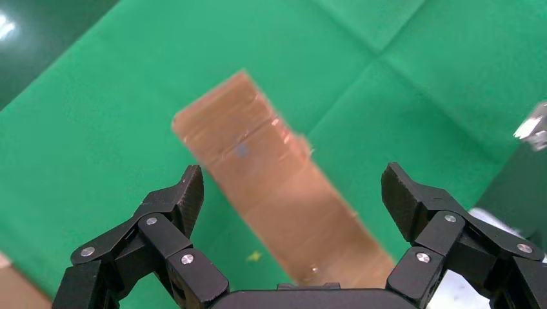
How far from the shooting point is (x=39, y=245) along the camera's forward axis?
1.087 ft

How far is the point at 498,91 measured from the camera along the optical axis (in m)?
0.42

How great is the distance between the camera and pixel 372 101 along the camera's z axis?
15.44 inches

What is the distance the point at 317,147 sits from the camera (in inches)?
14.92

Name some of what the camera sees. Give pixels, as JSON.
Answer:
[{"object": "cardboard box", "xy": [277, 200]}]

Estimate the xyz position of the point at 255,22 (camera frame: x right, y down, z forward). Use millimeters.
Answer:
(-25, -180, 372)

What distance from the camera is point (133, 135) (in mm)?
348

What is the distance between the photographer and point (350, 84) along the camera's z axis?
388mm

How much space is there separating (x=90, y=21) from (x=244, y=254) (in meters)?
0.35

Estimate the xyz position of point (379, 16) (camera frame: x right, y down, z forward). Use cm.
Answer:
(14.9, -20.1, 39.5)

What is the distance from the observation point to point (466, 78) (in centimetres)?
41.1

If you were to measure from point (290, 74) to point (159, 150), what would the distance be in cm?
19.6

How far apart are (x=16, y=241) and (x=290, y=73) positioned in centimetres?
39.2

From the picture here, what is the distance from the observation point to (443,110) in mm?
406

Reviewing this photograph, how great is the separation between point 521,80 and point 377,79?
0.23m
